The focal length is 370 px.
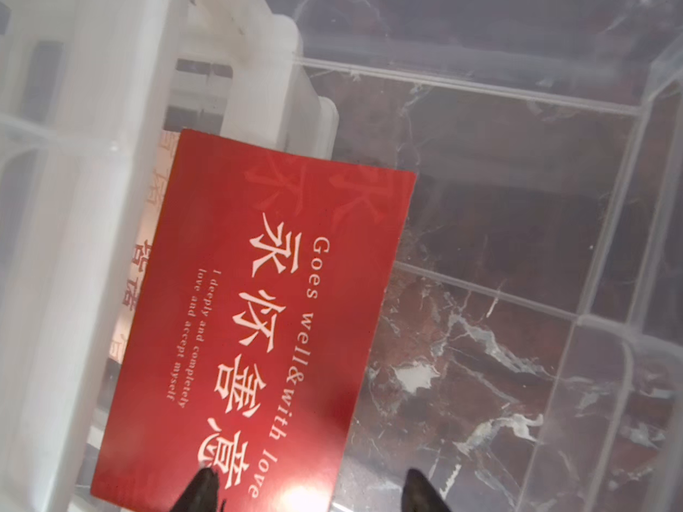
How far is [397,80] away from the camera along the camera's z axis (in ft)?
0.70

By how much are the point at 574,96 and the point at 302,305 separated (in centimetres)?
16.7

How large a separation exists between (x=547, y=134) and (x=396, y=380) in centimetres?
13.8

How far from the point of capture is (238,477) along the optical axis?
126 mm

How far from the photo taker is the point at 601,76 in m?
0.19

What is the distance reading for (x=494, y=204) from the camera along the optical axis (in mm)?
196

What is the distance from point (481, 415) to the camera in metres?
0.19

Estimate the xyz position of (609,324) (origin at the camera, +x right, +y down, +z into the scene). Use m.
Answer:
(0.123, 0.030, 0.181)

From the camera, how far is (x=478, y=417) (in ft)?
0.62

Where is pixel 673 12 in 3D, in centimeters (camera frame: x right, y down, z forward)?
(15.0, -10.3, 18.9)

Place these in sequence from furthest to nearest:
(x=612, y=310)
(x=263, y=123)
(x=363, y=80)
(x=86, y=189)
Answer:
1. (x=363, y=80)
2. (x=612, y=310)
3. (x=263, y=123)
4. (x=86, y=189)

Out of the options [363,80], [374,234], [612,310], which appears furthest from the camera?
[363,80]

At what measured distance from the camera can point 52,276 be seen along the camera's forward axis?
79mm

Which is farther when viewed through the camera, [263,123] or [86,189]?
[263,123]

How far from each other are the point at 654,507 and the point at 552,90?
0.605 ft

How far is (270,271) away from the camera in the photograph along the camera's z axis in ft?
0.43

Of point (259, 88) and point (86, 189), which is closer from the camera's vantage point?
point (86, 189)

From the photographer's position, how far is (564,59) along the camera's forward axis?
196 millimetres

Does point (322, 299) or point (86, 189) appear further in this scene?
point (322, 299)

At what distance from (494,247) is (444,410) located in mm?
82

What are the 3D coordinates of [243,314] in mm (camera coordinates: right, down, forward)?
(-37, 21, 133)

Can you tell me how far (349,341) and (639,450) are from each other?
150mm

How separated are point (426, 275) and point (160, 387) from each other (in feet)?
0.45
